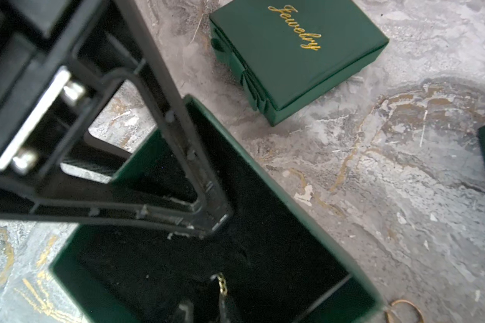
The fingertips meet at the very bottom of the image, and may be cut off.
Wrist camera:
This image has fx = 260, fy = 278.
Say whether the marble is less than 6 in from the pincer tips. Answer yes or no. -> No.
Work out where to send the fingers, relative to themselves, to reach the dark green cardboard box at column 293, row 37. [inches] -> right by 2.2, up by 3.3, forward by 5.0
